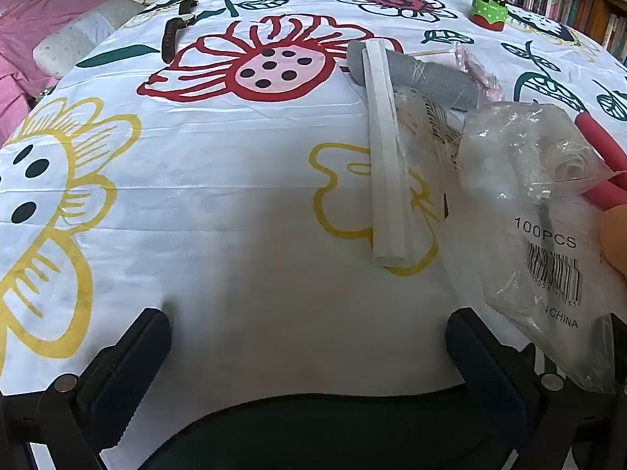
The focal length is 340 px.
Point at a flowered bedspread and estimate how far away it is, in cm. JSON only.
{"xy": [206, 186], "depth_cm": 15.1}
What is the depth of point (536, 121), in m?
0.136
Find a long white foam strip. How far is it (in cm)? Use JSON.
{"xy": [390, 191], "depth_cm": 14.8}
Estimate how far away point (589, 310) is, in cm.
10.7
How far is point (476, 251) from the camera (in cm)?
12.8
